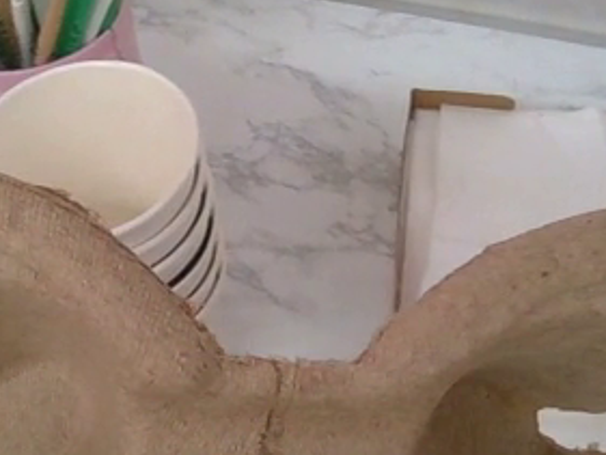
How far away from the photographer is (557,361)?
0.099 meters

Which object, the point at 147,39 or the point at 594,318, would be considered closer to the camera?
the point at 594,318

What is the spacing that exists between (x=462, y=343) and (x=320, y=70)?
1.747 feet

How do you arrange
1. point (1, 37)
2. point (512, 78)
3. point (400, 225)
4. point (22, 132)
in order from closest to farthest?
point (22, 132) < point (1, 37) < point (400, 225) < point (512, 78)

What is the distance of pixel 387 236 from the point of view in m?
0.524

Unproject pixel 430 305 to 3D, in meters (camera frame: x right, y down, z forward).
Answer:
(0.013, 0.008, 0.087)

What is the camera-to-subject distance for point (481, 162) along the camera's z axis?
1.616 ft

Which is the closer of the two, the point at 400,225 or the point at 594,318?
the point at 594,318

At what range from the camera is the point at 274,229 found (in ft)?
1.727

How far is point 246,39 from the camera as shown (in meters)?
0.623

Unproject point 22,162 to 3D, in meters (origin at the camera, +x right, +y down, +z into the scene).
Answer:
(-0.109, -0.025, 0.329)

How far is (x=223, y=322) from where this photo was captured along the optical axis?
1.600 feet

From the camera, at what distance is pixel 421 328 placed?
0.086m

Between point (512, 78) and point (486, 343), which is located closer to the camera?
point (486, 343)

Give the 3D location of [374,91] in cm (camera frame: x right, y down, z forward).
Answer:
(4.8, -9.1, 59.3)

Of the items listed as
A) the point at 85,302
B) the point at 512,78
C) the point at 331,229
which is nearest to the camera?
the point at 85,302

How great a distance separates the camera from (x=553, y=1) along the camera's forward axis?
0.631 metres

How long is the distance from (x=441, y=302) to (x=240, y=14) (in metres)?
0.578

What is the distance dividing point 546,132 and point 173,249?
27.0 cm

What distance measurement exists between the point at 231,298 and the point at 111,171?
0.598ft

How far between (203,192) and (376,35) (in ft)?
1.075

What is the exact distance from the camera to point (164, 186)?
0.321 m
